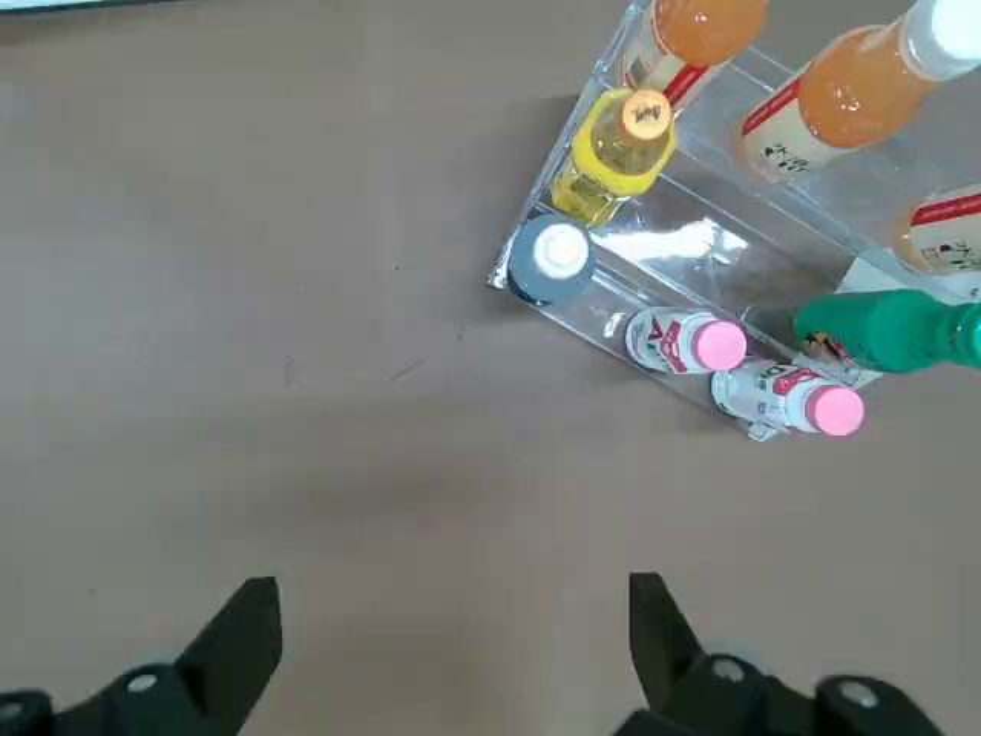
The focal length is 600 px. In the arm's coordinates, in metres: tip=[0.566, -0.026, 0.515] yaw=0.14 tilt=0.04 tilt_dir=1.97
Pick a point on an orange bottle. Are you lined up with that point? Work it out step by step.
Orange bottle: at (869, 80)
Spot straight below the gripper: (491, 386)
Gap right in the picture ~ 0.202 m
Gap up in the picture ~ 0.193 m
Picture right, in the arm's axes = (cos(yaw), sin(yaw)) = (cos(0.14), sin(0.14)) = (0.990, 0.140)
Picture up, in the arm's axes = (-sin(yaw), cos(yaw)) = (-0.140, 0.990)
Move = gap right * picture right + gap up * picture up = 0.202 * (0.990, 0.140) + 0.193 * (-0.140, 0.990) = (0.173, 0.219) m
New position = tip + move = (0.566, -0.026) + (0.173, 0.219) = (0.739, 0.193) m
Distance to move = sqrt(0.173**2 + 0.219**2) = 0.279 m
Lined up (within 0.02 m)? 0.279 >= 0.02, so no
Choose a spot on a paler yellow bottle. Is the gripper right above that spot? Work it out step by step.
Paler yellow bottle: at (624, 138)
Spot straight below the gripper: (491, 386)
Gap right in the picture ~ 0.083 m
Gap up in the picture ~ 0.176 m
Picture right, in the arm's axes = (cos(yaw), sin(yaw)) = (cos(0.14), sin(0.14)) = (0.990, 0.140)
Picture up, in the arm's axes = (-sin(yaw), cos(yaw)) = (-0.140, 0.990)
Move = gap right * picture right + gap up * picture up = 0.083 * (0.990, 0.140) + 0.176 * (-0.140, 0.990) = (0.058, 0.186) m
New position = tip + move = (0.566, -0.026) + (0.058, 0.186) = (0.624, 0.160) m
Distance to move = sqrt(0.058**2 + 0.186**2) = 0.195 m
Lined up (within 0.02 m)? 0.195 >= 0.02, so no
